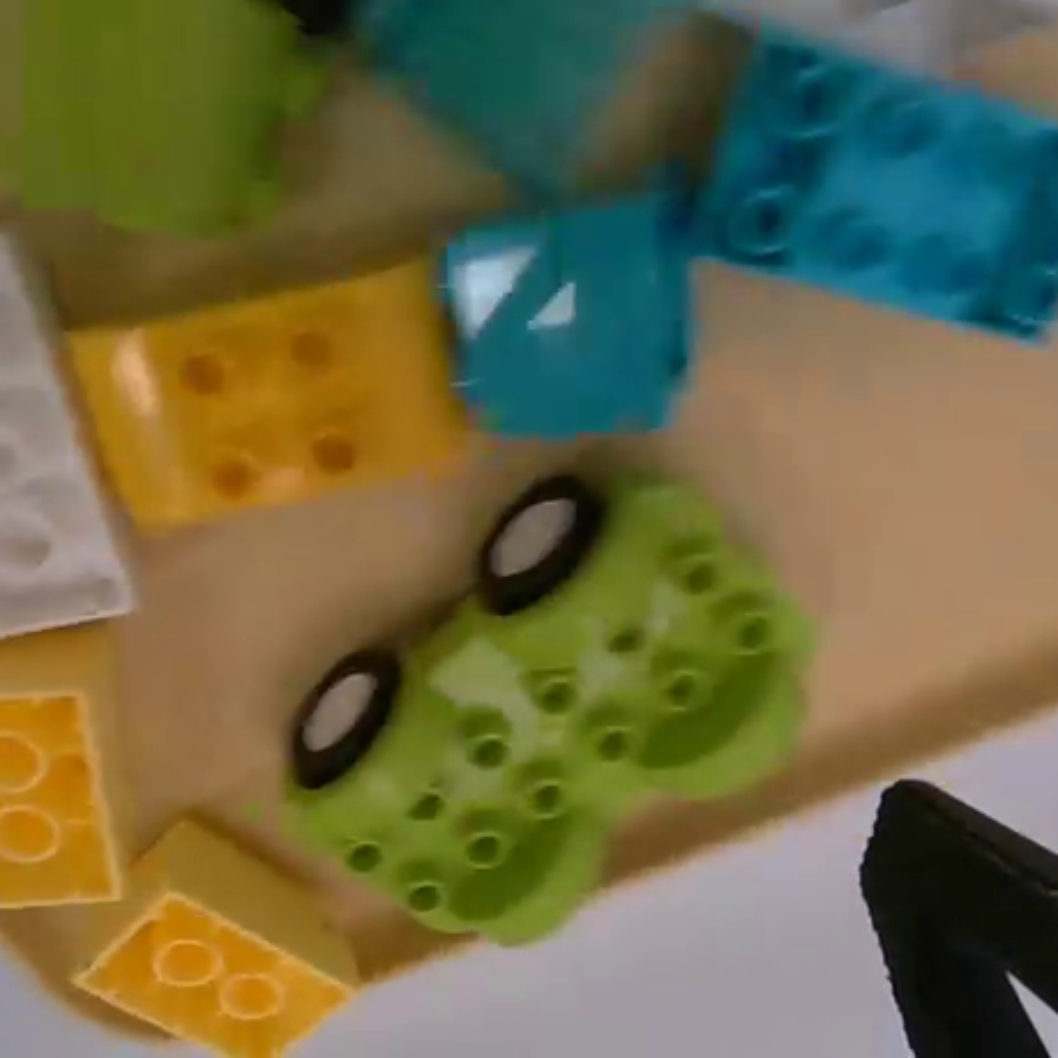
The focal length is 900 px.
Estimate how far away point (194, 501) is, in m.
0.146
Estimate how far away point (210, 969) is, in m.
0.191
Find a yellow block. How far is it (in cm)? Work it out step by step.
Location: (296, 395)
Opposite edges: (98, 434), (450, 361)
Apparent size = sqrt((450 - 98)**2 + (434 - 361)**2) = 359 px
Actual size ~ 5.8 cm
Distance from the camera = focal length * actual size / apparent size = 900 * 5.8 / 359 = 14.5 cm
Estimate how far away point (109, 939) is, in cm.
18.6
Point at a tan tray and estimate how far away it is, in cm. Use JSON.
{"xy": [927, 475], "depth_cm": 18.5}
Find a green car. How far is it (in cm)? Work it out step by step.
Location: (625, 655)
Opposite edges: (373, 881), (740, 548)
Apparent size = sqrt((740 - 373)**2 + (881 - 548)**2) = 496 px
Actual size ~ 9.7 cm
Distance from the camera = focal length * actual size / apparent size = 900 * 9.7 / 496 = 17.6 cm
